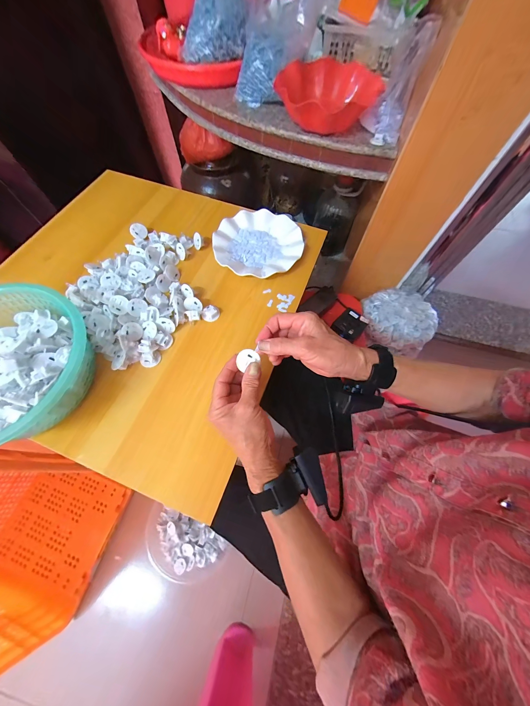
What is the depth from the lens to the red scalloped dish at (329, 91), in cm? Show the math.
Edges: (273, 88), (385, 88)
True size across the view ≈ 25.0 cm
Apparent size = 385 - 273 = 112 px
Focal length ≈ 240 px
Depth = focal length × true size / apparent size = 240 × 25.0 / 112 = 53.6 cm
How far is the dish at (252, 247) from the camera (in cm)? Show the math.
Edges: (212, 243), (305, 243)
True size across the view ≈ 19.5 cm
Apparent size = 305 - 212 = 93 px
Depth = focal length × true size / apparent size = 240 × 19.5 / 93 = 50.3 cm
